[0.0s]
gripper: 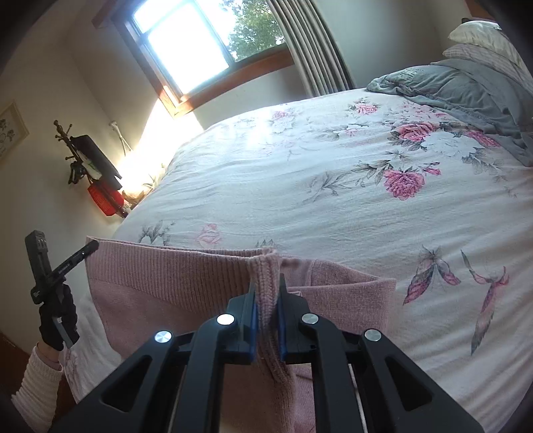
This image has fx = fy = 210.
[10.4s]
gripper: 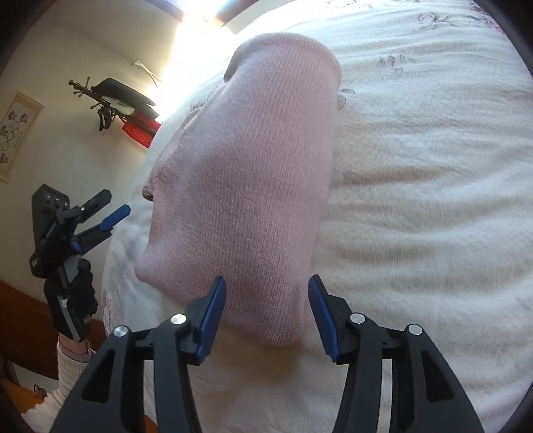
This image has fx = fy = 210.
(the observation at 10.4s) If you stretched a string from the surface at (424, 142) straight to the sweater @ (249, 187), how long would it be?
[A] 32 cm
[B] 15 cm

[B]

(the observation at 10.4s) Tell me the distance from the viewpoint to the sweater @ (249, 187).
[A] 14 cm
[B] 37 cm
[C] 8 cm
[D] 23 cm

[A]

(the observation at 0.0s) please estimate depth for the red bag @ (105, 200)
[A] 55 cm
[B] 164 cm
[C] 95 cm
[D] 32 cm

[B]

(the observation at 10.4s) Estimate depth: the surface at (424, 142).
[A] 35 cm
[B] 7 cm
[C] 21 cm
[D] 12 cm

[D]

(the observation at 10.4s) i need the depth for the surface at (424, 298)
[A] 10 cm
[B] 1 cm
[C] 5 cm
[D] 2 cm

[A]

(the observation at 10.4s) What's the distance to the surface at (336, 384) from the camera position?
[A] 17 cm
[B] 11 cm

[B]

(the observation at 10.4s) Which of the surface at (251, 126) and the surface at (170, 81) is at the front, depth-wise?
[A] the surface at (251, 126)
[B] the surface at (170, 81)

[A]

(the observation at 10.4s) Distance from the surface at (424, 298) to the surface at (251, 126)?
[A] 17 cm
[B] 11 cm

[A]

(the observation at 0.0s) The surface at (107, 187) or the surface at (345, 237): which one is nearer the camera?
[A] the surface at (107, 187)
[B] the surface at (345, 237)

[B]

